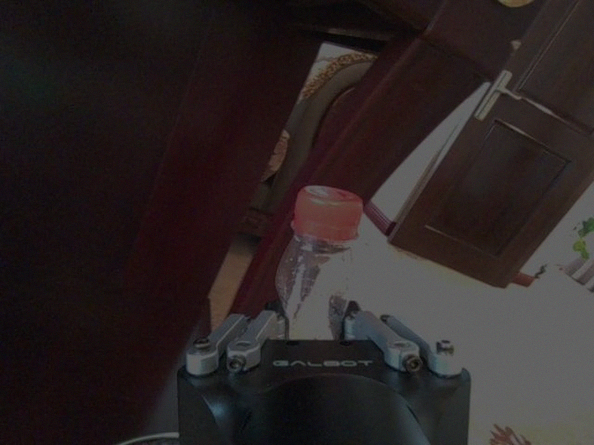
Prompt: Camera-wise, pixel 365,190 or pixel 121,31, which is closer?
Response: pixel 365,190

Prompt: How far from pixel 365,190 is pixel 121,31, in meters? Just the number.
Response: 0.48

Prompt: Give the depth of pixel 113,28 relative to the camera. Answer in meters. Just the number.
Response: 0.54

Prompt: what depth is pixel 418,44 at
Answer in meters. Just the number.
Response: 0.25

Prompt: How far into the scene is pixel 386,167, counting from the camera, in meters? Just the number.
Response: 0.31

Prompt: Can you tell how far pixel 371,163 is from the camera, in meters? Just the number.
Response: 0.30

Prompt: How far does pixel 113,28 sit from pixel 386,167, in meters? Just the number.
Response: 0.49

